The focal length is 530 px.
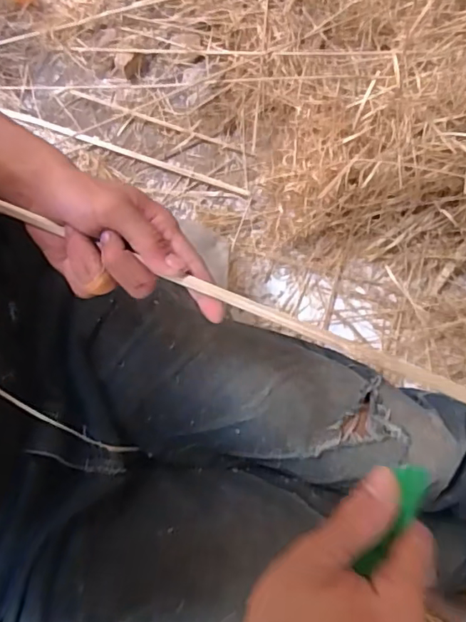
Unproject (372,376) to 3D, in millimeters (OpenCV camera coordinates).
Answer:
(150, 67, 598)

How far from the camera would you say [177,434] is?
533 mm

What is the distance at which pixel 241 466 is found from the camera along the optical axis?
60.7 centimetres

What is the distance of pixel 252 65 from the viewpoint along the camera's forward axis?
0.905m

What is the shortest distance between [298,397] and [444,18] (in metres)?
0.618

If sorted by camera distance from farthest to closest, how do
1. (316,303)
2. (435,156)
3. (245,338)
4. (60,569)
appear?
(316,303) → (435,156) → (245,338) → (60,569)

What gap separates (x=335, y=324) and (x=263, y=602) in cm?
59.8

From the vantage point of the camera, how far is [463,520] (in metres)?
0.656

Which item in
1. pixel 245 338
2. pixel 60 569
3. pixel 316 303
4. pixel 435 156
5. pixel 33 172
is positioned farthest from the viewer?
pixel 316 303

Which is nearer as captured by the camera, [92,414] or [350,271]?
[92,414]

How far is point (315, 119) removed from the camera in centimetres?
84.8

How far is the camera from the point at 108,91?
92.0cm

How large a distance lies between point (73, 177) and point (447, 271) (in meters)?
0.692

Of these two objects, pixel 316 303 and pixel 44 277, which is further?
pixel 316 303

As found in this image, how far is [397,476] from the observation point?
0.318 metres

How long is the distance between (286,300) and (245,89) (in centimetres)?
38.5

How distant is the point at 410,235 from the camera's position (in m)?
0.869

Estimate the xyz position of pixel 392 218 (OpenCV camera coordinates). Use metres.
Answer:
(0.262, -0.155, 0.860)

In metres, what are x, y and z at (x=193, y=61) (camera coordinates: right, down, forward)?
(-0.075, -0.470, 0.932)

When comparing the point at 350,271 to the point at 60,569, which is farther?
the point at 350,271

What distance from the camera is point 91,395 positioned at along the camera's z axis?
480mm

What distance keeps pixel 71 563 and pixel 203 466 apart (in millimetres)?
153

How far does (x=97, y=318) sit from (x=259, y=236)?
0.458 metres
